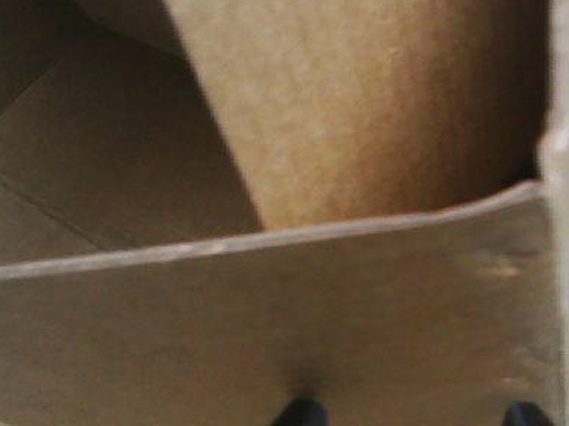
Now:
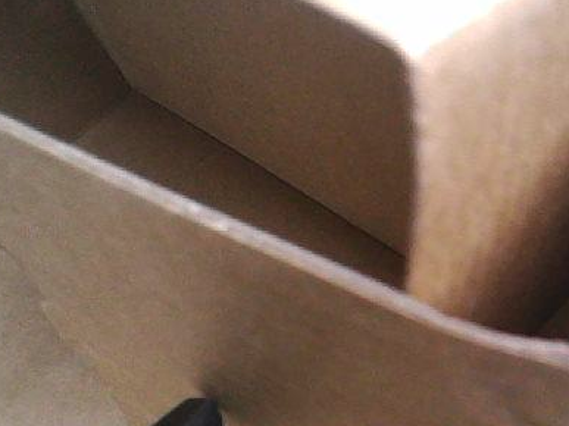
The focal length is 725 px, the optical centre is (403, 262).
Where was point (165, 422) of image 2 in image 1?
on the gripper
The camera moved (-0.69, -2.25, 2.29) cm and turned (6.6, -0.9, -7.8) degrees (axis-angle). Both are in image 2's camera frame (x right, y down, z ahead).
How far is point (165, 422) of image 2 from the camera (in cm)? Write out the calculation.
Same point in image 1: it moves with the camera, so can't triangulate
Depth by eye ≈ 10.7 cm
